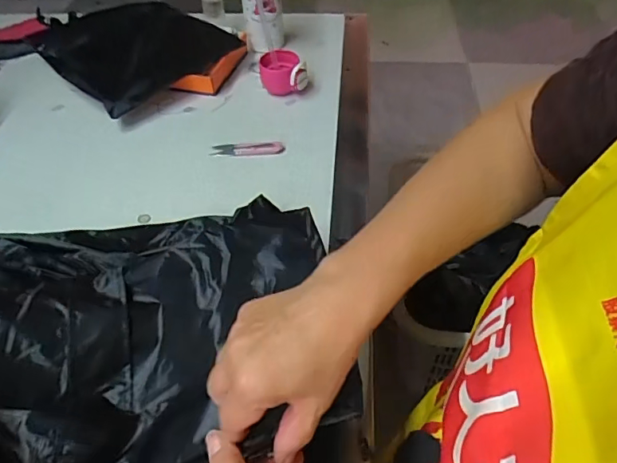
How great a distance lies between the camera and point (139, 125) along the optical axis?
742 mm

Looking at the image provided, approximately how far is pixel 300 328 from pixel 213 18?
2.570 feet

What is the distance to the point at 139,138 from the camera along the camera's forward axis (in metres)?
0.718

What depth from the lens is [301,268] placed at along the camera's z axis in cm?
46.9

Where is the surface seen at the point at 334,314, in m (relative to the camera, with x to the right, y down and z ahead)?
(0.015, 0.049, 0.293)

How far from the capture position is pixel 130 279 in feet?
1.632

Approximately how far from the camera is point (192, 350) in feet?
1.494

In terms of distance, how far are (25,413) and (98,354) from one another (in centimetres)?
7.1

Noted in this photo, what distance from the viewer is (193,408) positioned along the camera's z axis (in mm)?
373

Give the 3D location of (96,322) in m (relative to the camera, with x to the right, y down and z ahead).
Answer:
(-0.198, 0.084, 0.462)

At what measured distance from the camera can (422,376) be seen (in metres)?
1.160

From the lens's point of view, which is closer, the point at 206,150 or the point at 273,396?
the point at 273,396

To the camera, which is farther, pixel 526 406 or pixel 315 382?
pixel 315 382

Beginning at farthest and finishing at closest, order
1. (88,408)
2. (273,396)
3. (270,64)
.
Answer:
(270,64) → (88,408) → (273,396)

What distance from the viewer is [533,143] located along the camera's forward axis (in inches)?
12.91

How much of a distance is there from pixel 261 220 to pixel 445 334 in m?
0.619

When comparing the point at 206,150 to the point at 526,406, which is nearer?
the point at 526,406

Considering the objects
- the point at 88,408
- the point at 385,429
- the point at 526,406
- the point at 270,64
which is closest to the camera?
the point at 526,406

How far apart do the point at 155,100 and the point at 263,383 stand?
2.064 ft

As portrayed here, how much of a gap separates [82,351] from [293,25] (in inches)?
28.52

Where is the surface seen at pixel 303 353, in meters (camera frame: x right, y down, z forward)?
(-0.003, 0.071, 0.287)

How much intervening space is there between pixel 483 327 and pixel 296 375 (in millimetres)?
108

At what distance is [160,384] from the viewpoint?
1.486ft
